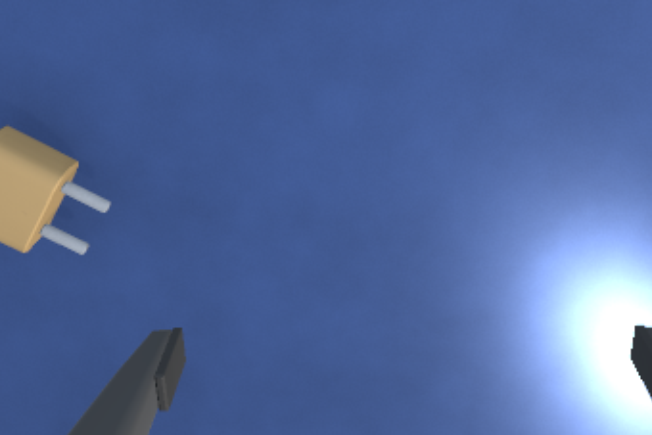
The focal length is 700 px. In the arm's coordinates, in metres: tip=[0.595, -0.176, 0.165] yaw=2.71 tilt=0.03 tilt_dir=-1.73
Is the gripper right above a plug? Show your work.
Plug: at (20, 192)
Where the gripper would land: (395, 177)
Error right in the picture ~ -0.123 m
Error up in the picture ~ 0.004 m
Picture right, in the arm's axes = (cos(yaw), sin(yaw)) = (cos(2.71), sin(2.71)) = (-0.908, 0.418)
Picture up, in the arm's axes = (-sin(yaw), cos(yaw)) = (-0.418, -0.908)
Move = error right * picture right + error up * picture up = -0.123 * (-0.908, 0.418) + 0.004 * (-0.418, -0.908) = (0.110, -0.055) m
New position = tip + move = (0.595, -0.176) + (0.110, -0.055) = (0.705, -0.231) m
Distance to move = sqrt(0.110**2 + (-0.055)**2) = 0.123 m
Lined up (within 0.02 m)? 0.123 >= 0.02, so no
